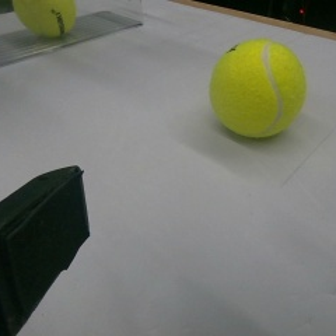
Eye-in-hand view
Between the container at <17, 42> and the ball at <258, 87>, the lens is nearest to the ball.
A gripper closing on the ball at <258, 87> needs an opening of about six centimetres.
